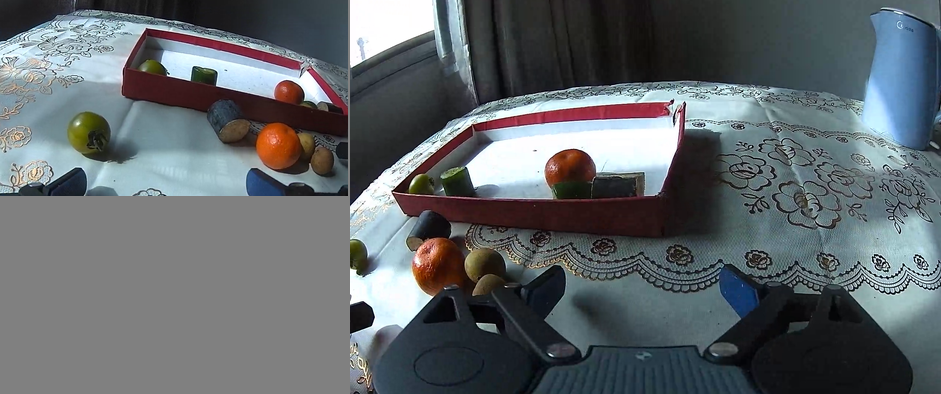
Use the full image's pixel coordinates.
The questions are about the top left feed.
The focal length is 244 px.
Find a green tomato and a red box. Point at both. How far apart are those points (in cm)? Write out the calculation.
Green tomato: pixel (152, 66), depth ≈ 26.9 cm
Red box: pixel (190, 95), depth ≈ 25.6 cm
Gap across the image ≈ 5.3 cm
Depth gap = 26.9 − 25.6 = 1.3 cm
Straight-line distance = √(gap across the image² + depth gap²) = √(5.3² + 1.3²) = 5.5 cm
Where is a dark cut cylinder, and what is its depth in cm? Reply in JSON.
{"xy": [227, 121], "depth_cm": 21.2}
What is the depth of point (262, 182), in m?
0.114
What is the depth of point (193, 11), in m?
1.327
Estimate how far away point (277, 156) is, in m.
0.191
